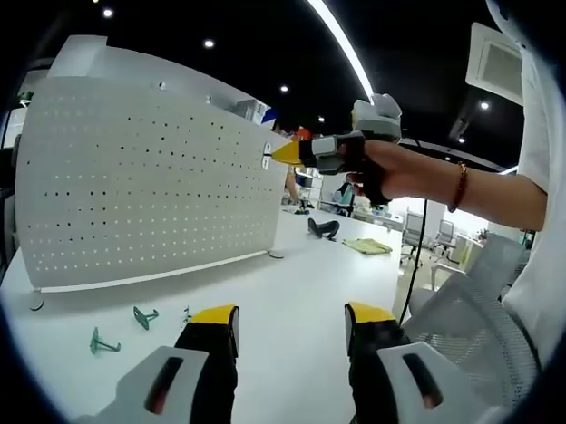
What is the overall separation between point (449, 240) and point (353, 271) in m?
4.353

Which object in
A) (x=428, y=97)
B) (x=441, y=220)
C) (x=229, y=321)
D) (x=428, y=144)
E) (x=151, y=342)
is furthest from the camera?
(x=428, y=144)

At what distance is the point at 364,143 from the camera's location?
0.696ft

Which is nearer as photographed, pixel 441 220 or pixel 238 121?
pixel 238 121

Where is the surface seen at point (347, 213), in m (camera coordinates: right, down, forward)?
(0.796, 0.015, 2.268)

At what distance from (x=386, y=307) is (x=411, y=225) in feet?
11.788

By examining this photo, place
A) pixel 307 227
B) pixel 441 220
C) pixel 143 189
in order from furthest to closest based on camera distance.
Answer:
pixel 441 220, pixel 307 227, pixel 143 189

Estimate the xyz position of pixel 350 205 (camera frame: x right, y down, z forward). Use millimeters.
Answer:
(801, -83, 2183)

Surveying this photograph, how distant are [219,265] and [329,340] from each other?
12.95 inches

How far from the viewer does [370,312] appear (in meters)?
0.085

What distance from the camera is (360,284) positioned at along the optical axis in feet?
1.609

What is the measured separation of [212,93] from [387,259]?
3.284 metres

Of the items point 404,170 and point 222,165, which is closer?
point 404,170

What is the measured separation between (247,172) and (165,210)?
22.6 cm

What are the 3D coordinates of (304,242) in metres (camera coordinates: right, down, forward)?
(0.091, 0.130, 0.814)

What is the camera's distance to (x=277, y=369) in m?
0.193

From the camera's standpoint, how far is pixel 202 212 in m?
0.401

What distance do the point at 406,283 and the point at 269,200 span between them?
2591mm

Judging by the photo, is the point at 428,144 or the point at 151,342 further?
the point at 428,144

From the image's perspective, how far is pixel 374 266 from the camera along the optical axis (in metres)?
0.638

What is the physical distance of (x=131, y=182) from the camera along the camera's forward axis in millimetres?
257

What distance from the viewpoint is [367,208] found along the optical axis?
3578 mm

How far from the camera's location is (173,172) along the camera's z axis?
32.3 centimetres
